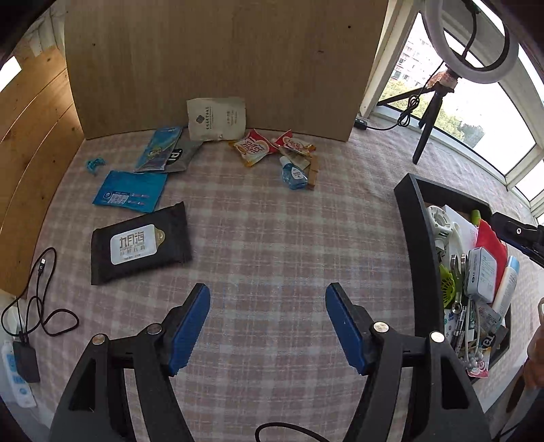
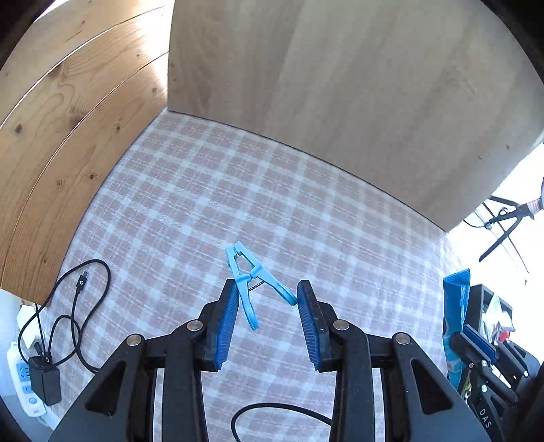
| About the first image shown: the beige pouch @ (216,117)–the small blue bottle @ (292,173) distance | 160 millimetres |
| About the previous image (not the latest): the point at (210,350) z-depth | 199 millimetres |
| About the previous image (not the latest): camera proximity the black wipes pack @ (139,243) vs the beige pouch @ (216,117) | the black wipes pack |
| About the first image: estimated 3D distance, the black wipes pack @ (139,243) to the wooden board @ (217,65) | 281 millimetres |
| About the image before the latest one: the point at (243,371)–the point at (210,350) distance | 44 millimetres |
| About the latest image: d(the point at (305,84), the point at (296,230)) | 242 millimetres |
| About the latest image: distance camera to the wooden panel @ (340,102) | 286 millimetres |
